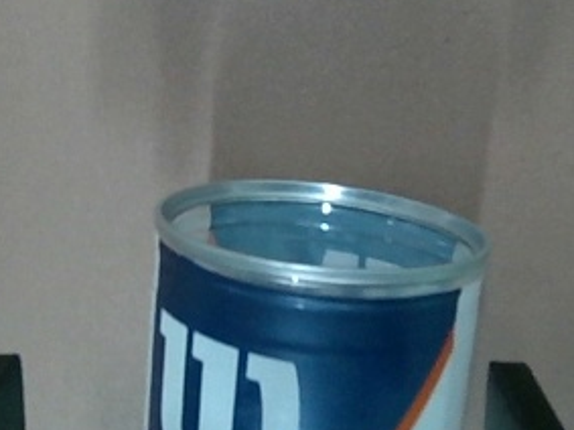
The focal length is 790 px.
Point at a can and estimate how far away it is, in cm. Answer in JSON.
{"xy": [319, 303], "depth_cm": 14.5}
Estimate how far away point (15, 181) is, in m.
0.226
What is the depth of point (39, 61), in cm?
22.1
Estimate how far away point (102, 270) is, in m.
0.227
